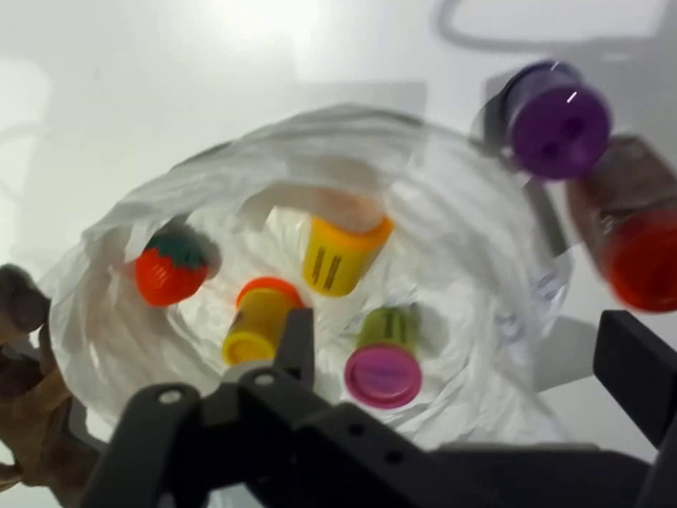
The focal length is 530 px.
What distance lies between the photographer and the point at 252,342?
34.1cm

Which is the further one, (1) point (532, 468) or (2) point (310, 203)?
(2) point (310, 203)

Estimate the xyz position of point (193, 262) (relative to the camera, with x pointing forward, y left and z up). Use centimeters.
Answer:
(35.2, 9.5, -0.6)

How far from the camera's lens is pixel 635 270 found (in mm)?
218

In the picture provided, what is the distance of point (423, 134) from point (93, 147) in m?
0.214

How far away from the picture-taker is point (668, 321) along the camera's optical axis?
0.348m

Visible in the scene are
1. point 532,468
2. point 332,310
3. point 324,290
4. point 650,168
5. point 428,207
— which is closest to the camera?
point 532,468

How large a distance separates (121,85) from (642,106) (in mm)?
300

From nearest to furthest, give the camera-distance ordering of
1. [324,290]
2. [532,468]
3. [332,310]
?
[532,468] < [324,290] < [332,310]

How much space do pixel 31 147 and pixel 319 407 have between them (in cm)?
34.1

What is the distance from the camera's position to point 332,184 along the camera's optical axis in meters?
0.288

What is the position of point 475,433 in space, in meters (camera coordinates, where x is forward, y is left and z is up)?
(0.353, -0.093, -0.121)

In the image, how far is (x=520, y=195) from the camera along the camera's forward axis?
11.53 inches

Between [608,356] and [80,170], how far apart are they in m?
0.339

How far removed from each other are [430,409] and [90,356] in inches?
9.23

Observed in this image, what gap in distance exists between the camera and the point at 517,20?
0.270m

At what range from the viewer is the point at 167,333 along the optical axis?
407 mm

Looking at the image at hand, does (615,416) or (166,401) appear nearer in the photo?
(166,401)

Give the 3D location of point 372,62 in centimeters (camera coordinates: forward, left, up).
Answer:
(29.3, -1.9, 10.6)

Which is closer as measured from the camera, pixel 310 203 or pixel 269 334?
pixel 310 203

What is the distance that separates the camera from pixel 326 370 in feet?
1.335

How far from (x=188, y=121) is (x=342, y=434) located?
11.05 inches

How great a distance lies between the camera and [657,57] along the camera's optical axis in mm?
268
